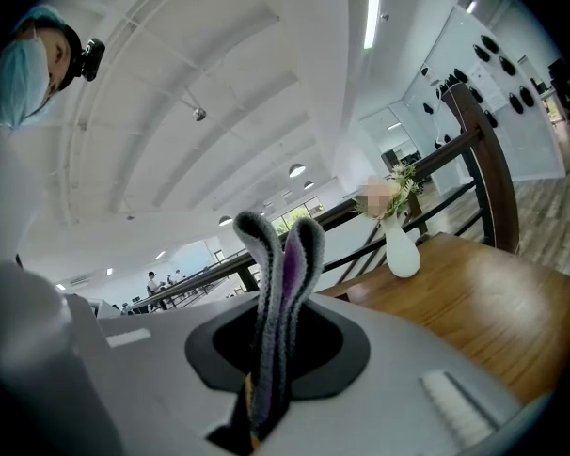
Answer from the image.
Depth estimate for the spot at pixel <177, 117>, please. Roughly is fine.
2.1m.
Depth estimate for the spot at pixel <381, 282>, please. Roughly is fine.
0.5m.
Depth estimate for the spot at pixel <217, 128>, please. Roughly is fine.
3.0m.
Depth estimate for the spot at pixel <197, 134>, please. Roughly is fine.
2.9m.
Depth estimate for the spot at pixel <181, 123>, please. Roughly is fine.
2.3m.
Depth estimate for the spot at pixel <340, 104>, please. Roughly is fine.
1.8m.
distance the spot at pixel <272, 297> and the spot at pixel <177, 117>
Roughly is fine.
3.9m.
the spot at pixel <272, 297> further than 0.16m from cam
No.
